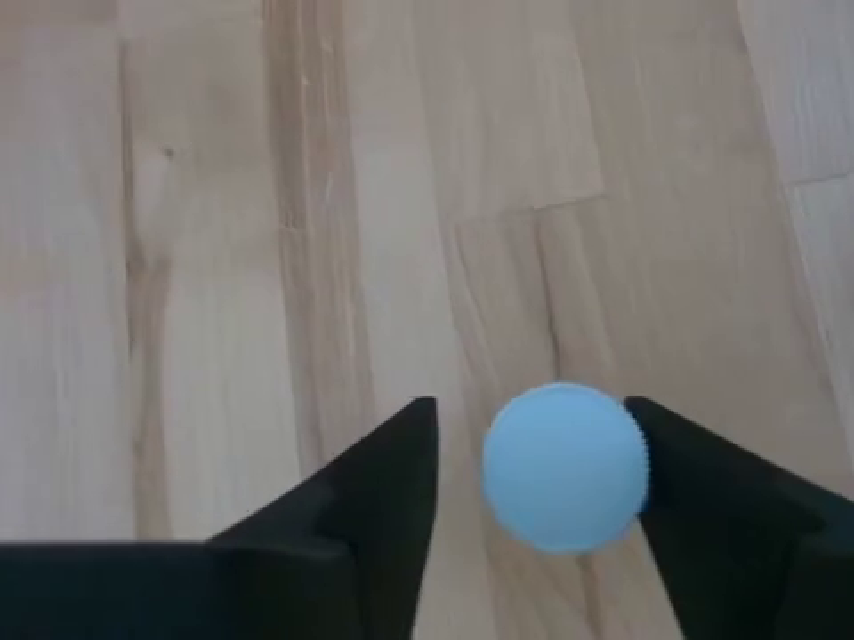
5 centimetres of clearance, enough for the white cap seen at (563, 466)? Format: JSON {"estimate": true}
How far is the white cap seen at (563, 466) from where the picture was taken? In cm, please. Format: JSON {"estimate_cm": 8}
